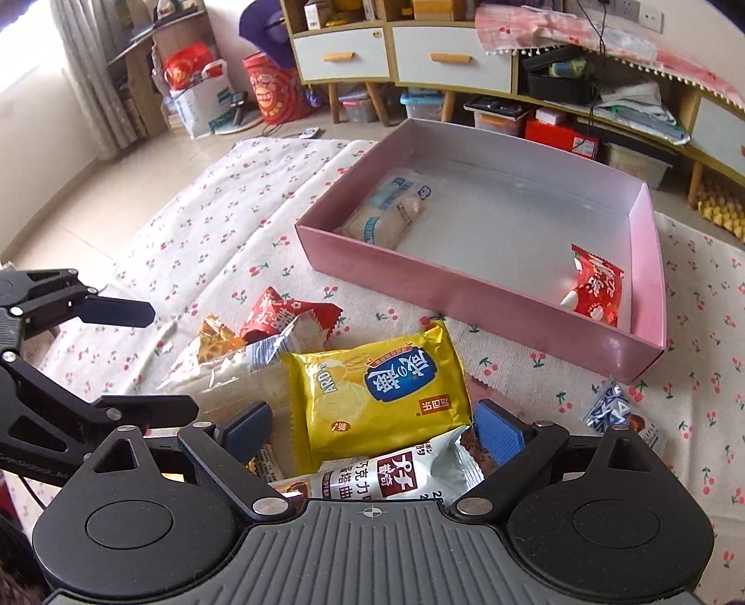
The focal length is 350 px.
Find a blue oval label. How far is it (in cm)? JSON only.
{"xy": [377, 396], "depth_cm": 15.3}
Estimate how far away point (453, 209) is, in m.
0.288
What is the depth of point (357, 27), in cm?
79.2
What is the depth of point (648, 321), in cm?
17.2
